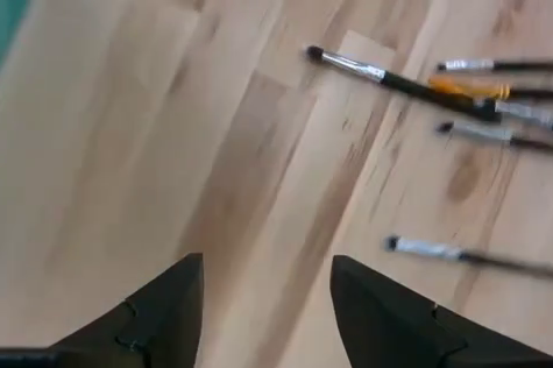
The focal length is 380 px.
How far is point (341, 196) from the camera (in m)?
0.243
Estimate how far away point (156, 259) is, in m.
0.235
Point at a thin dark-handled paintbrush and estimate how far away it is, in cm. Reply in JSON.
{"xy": [493, 134], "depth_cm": 24.9}
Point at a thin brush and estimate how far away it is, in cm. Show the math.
Location: (456, 103)
Opposite edges: (306, 52), (498, 116)
Size in the image = √((498 - 306)² + (116 - 52)²) = 202 px
Real size ≈ 13.5 cm
Distance from the camera = focal length × real size / size in the image = 380 × 13.5 / 202 = 25.4 cm
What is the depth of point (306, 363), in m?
0.240
